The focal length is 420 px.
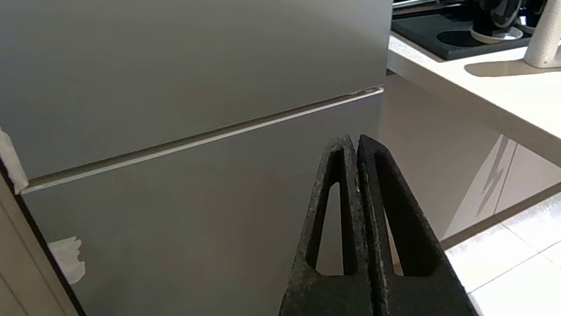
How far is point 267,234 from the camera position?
84.8 centimetres

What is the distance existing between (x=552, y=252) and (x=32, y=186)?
1.518 m

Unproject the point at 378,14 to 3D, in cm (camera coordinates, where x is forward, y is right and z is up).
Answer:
(70.2, 16.8, 24.4)

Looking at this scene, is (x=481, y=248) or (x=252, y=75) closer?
(x=252, y=75)

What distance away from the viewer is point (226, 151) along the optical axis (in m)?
0.708

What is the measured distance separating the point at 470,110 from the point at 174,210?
20.38 inches

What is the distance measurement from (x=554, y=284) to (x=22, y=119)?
148.3 cm

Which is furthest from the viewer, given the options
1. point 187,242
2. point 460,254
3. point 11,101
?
point 460,254

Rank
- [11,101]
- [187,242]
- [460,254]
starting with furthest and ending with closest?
[460,254], [187,242], [11,101]

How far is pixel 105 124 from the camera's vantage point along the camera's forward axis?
59.9cm

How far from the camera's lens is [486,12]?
78.0cm

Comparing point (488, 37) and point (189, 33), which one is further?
point (488, 37)

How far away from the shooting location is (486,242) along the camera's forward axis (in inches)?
55.77

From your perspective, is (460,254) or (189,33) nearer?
(189,33)

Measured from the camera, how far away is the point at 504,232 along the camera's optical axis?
1445mm

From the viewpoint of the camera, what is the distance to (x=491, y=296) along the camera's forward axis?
4.138 ft

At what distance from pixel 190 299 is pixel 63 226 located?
30.0cm

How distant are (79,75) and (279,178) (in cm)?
37.1

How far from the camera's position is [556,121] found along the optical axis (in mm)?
569

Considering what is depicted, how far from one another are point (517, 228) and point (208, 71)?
1.331m

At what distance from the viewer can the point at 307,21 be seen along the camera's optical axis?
651mm

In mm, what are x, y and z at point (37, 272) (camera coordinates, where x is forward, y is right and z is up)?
(773, -425, -202)

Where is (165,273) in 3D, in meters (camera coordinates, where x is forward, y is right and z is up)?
(0.781, -0.207, -0.210)
